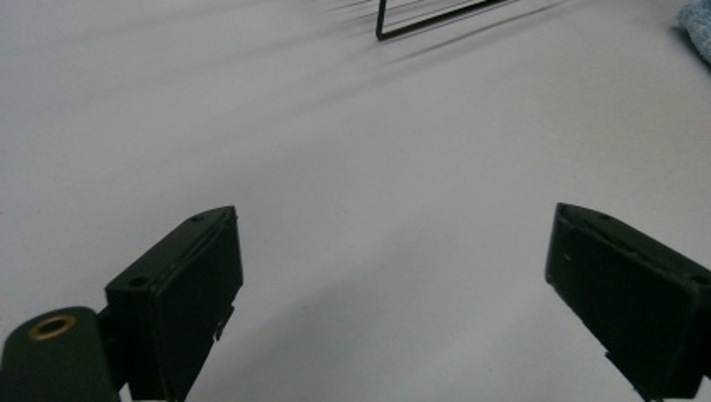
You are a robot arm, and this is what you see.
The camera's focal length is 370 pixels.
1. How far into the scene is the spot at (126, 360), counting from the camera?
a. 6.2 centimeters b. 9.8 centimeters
a
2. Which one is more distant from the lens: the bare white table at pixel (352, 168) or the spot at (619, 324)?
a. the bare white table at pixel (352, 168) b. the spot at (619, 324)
a
